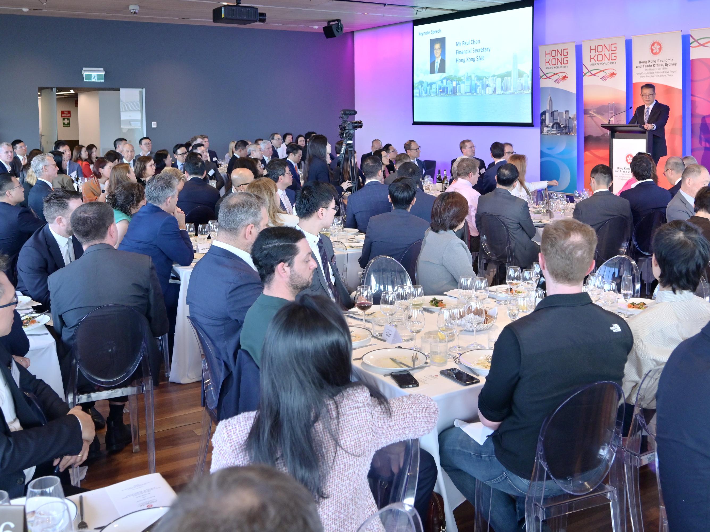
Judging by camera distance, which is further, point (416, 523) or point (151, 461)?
point (151, 461)

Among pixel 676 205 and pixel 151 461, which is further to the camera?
pixel 676 205

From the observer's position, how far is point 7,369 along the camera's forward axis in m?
2.78

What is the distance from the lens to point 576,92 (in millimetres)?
12256

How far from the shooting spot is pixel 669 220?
6.74 meters

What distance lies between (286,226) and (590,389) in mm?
1561

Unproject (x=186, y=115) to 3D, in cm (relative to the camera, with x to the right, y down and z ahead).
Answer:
(-375, -337, 1754)

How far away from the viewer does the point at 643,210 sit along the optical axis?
23.2 ft

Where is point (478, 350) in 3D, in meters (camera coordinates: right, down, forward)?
(0.56, 0.38, 3.49)

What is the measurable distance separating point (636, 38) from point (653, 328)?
29.6 ft

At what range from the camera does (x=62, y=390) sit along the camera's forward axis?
173 inches

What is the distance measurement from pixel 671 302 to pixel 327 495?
1952 mm

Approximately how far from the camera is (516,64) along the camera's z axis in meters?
13.5

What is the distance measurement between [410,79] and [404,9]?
252cm

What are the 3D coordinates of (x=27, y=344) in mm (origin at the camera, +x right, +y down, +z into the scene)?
(-1554, 376, 3798)

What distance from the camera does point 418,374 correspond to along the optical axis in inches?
131

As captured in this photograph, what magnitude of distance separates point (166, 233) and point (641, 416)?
11.6ft

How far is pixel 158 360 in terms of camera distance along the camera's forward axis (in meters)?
4.79

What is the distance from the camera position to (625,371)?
3.23 meters

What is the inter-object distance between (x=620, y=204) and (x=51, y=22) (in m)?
13.1

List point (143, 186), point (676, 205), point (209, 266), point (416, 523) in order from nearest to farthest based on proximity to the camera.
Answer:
1. point (416, 523)
2. point (209, 266)
3. point (676, 205)
4. point (143, 186)

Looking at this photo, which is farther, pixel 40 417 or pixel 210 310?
pixel 210 310

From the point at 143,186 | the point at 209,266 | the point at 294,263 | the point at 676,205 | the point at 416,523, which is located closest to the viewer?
the point at 416,523
